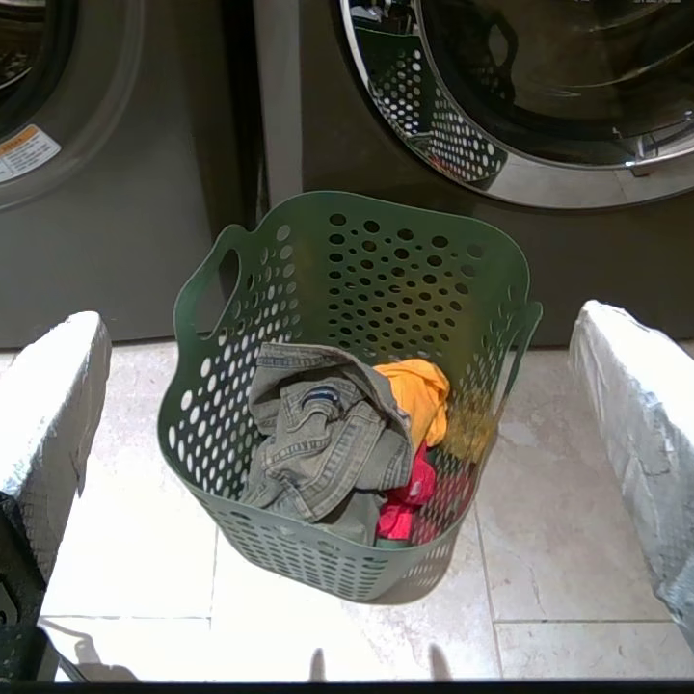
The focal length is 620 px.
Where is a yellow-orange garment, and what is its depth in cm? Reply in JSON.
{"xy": [418, 379], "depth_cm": 79.5}
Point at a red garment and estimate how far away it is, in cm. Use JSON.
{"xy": [406, 499], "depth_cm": 73.9}
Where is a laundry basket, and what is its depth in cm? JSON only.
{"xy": [376, 278], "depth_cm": 78.7}
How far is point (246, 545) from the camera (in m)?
0.667
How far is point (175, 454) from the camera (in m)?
0.580
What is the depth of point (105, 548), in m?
0.797
